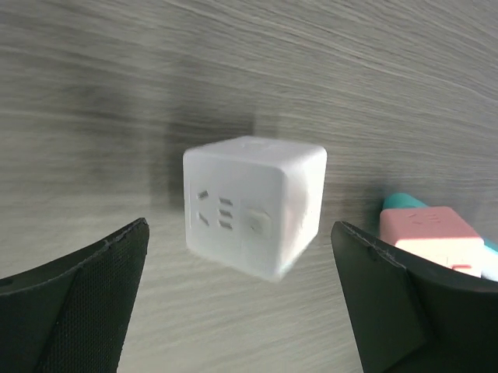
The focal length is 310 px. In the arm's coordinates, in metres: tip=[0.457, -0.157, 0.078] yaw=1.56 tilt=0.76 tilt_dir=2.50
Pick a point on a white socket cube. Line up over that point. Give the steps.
White socket cube: pixel (253, 205)
Where the gripper would land: (242, 225)
Gap right in the picture ≈ 0.000 m
Gap up in the picture ≈ 0.014 m
Picture right, in the arm's axes = (cos(yaw), sin(yaw)) = (cos(1.56), sin(1.56)) = (0.011, 1.000)
Picture up, in the arm's axes = (-sin(yaw), cos(yaw)) = (-1.000, 0.011)
Move = gap right × picture right + gap up × picture up = 0.000 × (0.011, 1.000) + 0.014 × (-1.000, 0.011) = (-0.014, 0.000) m
Target = tip + move = (0.457, -0.157) + (-0.014, 0.000) = (0.443, -0.157) m
Distance to move = √((-0.014)² + 0.000²) = 0.014 m
Lined up already (within 0.02 m)? 0.014 < 0.02, so yes
